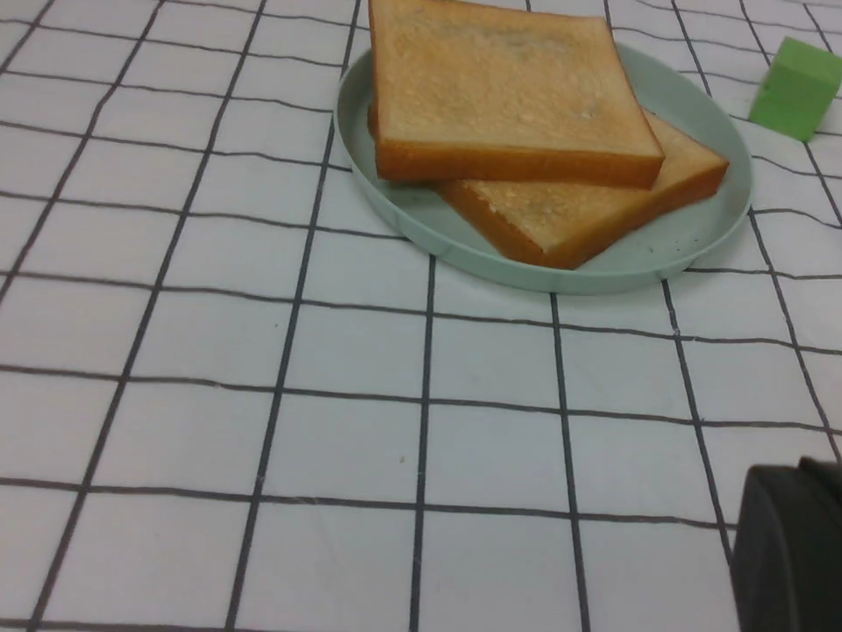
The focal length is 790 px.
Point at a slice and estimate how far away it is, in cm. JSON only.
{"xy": [508, 106], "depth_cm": 31.9}
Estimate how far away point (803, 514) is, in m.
0.100
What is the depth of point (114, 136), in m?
0.319
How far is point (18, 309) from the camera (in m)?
0.255
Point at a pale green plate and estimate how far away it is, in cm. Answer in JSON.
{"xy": [656, 251], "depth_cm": 32.4}
